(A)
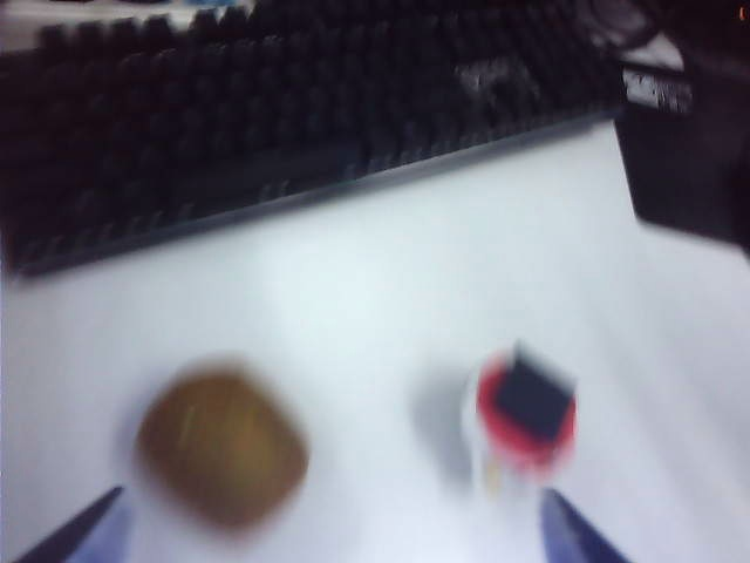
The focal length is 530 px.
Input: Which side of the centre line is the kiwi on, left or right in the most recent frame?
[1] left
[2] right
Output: [1] left
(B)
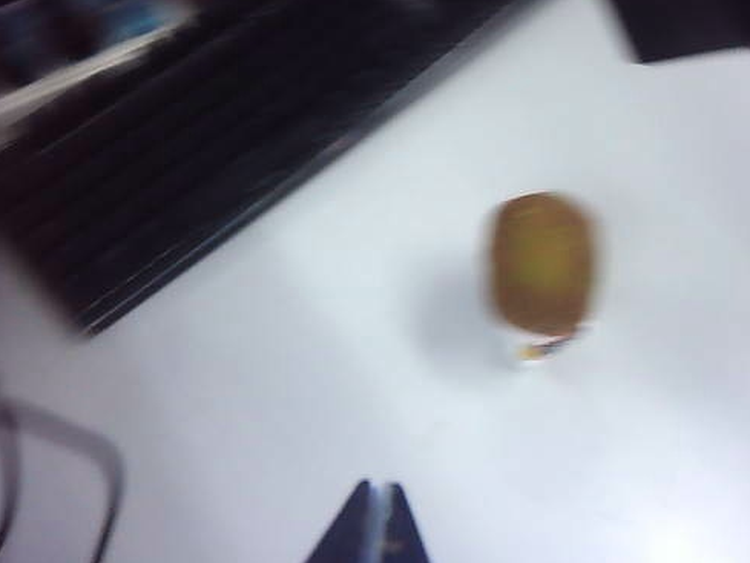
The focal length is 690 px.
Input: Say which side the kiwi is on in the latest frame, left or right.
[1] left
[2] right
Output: [2] right
